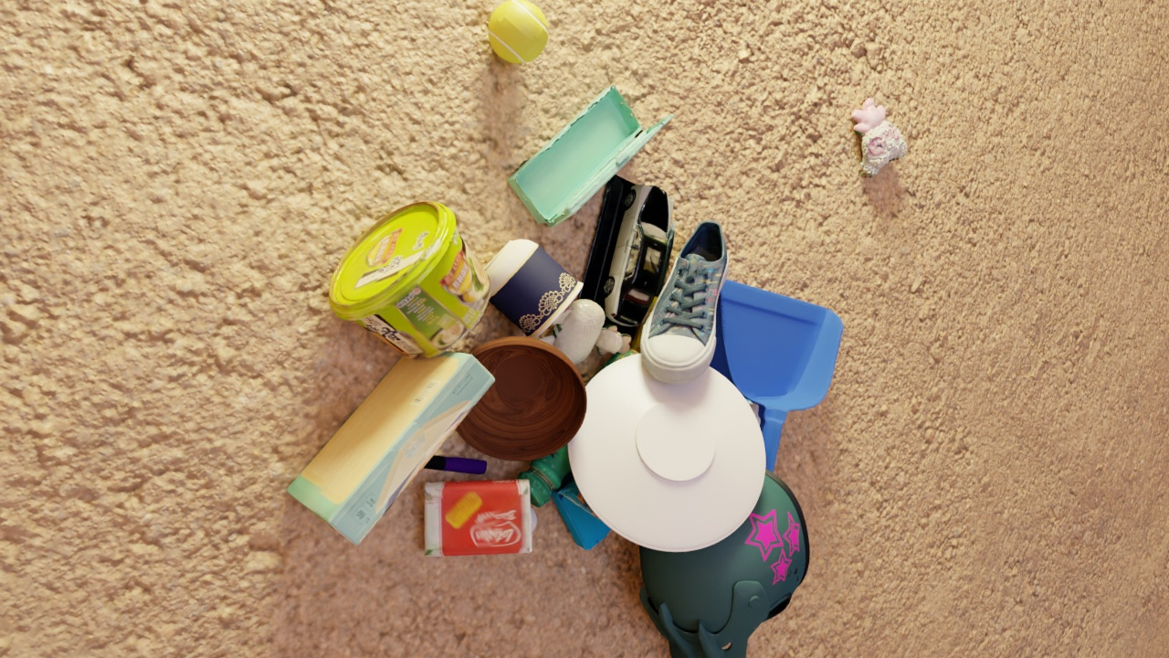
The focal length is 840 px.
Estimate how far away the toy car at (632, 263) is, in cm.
100.1
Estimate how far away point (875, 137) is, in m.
1.240
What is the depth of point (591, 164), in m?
0.912
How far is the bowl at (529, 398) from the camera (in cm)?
90.8
